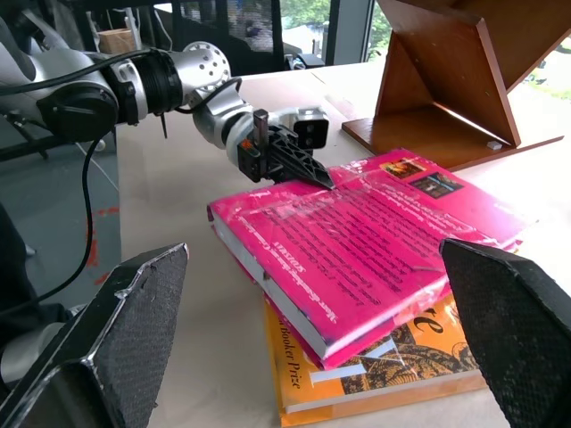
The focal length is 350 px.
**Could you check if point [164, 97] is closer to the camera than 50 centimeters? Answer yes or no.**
Yes.

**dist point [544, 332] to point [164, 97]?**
~35.5 centimeters.

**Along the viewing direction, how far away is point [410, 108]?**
~55.6 centimeters.

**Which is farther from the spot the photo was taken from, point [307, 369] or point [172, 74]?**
Point [172, 74].

